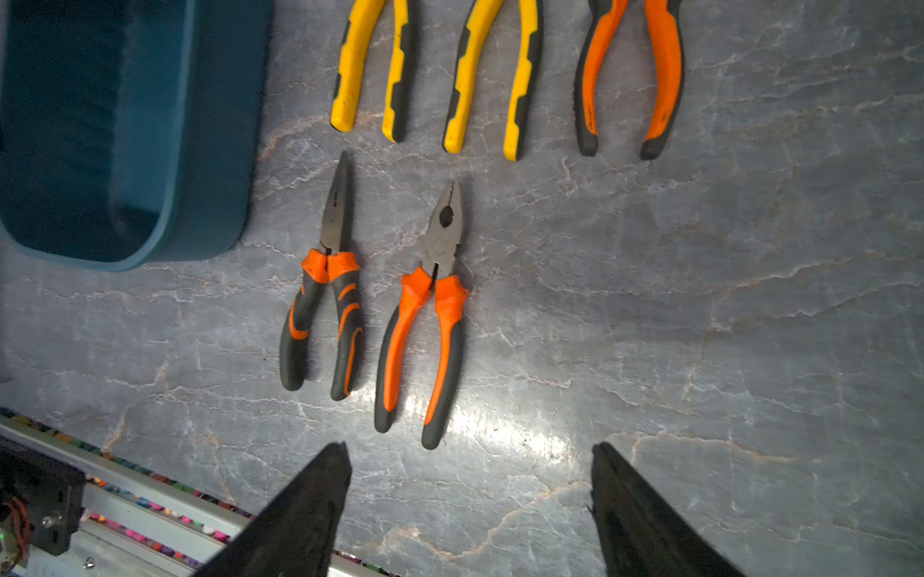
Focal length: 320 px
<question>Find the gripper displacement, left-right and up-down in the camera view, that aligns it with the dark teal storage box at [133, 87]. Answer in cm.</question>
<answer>left: 28 cm, up: 10 cm</answer>
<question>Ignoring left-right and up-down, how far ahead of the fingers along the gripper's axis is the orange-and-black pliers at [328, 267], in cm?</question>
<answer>approx. 14 cm</answer>
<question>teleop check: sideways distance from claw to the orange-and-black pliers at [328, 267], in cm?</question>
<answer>left: 9 cm</answer>
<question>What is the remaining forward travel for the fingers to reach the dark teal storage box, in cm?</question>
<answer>approx. 24 cm</answer>
